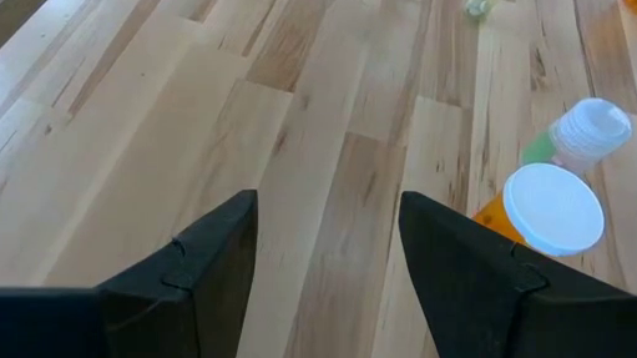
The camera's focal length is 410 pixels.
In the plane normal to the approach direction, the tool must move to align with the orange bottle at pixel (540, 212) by 102 mm to the right and 40 mm down.
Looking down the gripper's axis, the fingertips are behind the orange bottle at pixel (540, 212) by 69 mm.
